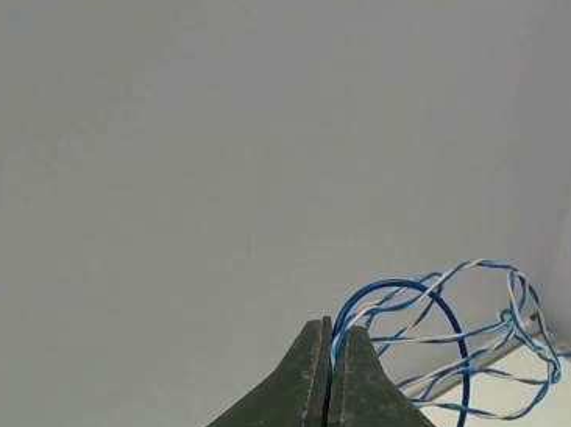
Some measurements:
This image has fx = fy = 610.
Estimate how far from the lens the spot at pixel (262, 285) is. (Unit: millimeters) The camera is 616 millimeters from the spot at pixel (262, 285).
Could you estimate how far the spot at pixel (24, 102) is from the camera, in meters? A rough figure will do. I'd say 0.43 meters.
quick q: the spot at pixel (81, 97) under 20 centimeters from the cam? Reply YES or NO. NO.
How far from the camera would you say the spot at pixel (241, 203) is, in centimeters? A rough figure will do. Depth: 56 centimeters.
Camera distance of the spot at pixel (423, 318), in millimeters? Roughly 802 millimeters.
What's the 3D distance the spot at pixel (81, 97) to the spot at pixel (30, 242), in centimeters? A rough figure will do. The distance is about 11 centimeters.
